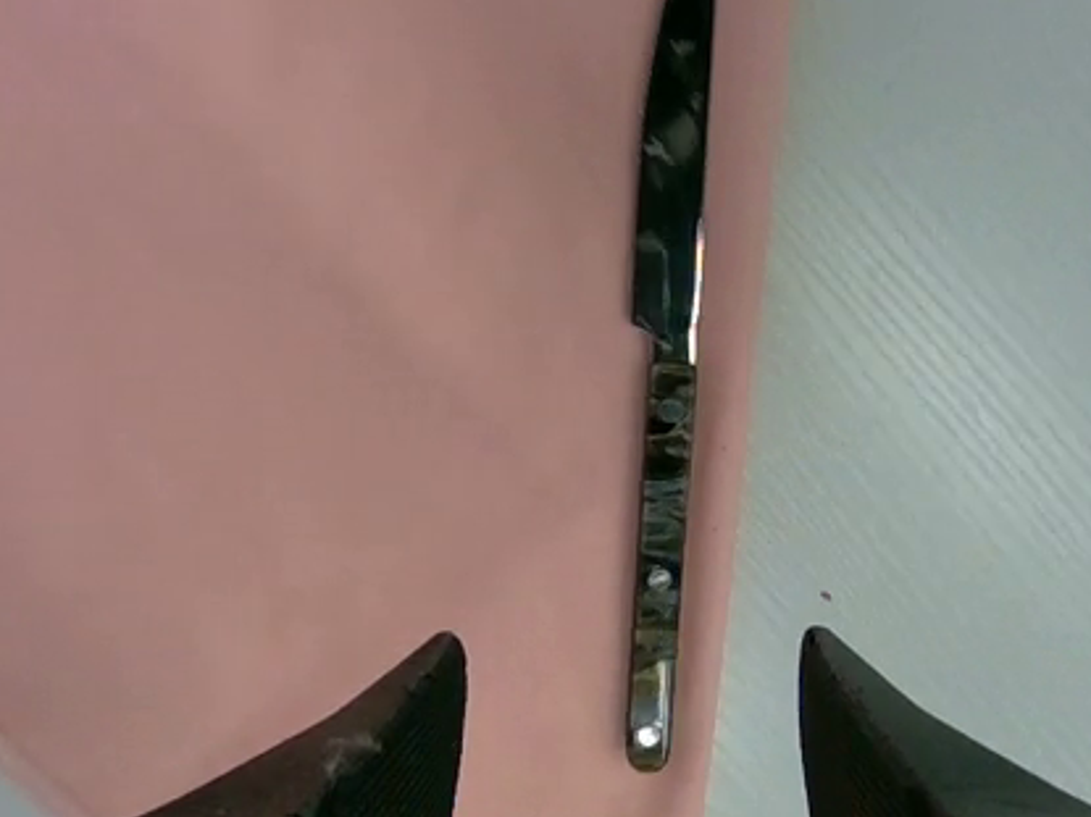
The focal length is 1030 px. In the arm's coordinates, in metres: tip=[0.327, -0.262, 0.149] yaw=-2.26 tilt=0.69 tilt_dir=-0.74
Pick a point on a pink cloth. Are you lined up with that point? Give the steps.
Pink cloth: at (214, 355)
Where the gripper would land, going straight down: (609, 487)
Offset right in the image ≈ -0.099 m
Offset up in the image ≈ 0.035 m
Image right, in the arm's axes = (cos(yaw), sin(yaw)) = (cos(-2.26), sin(-2.26)) = (-0.636, -0.772)
Image up, in the arm's axes = (-sin(yaw), cos(yaw)) = (0.772, -0.636)
Move = offset right × image right + offset up × image up = -0.099 × (-0.636, -0.772) + 0.035 × (0.772, -0.636) = (0.090, 0.054) m
New position = tip + move = (0.327, -0.262) + (0.090, 0.054) = (0.417, -0.208) m
Distance to move = √(0.090² + 0.054²) = 0.105 m
Lined up (within 0.02 m)? 0.105 ≥ 0.02, so no
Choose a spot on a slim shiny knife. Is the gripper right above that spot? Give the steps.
Slim shiny knife: at (676, 106)
Where the gripper would land, going straight down: (609, 487)
Offset right in the image ≈ 0.017 m
Offset up in the image ≈ 0.094 m
Image right, in the arm's axes = (cos(yaw), sin(yaw)) = (cos(-2.26), sin(-2.26)) = (-0.636, -0.772)
Image up, in the arm's axes = (-sin(yaw), cos(yaw)) = (0.772, -0.636)
Move = offset right × image right + offset up × image up = 0.017 × (-0.636, -0.772) + 0.094 × (0.772, -0.636) = (0.062, -0.073) m
New position = tip + move = (0.327, -0.262) + (0.062, -0.073) = (0.389, -0.335) m
Distance to move = √(0.062² + (-0.073)²) = 0.096 m
Lined up (within 0.02 m)? 0.096 ≥ 0.02, so no
